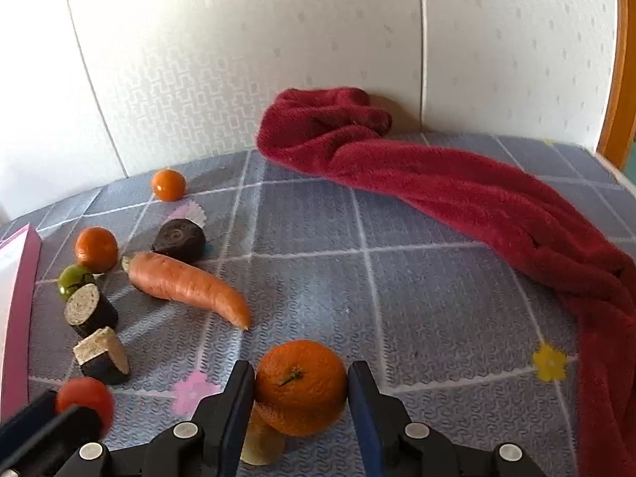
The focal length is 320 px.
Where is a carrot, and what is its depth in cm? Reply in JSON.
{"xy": [166, 278], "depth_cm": 19.6}
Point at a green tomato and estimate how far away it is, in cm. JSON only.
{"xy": [72, 278], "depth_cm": 20.4}
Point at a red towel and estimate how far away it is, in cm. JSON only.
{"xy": [305, 124], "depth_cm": 25.2}
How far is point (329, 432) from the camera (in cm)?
14.4
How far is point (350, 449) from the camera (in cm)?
13.7
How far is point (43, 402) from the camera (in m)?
0.102
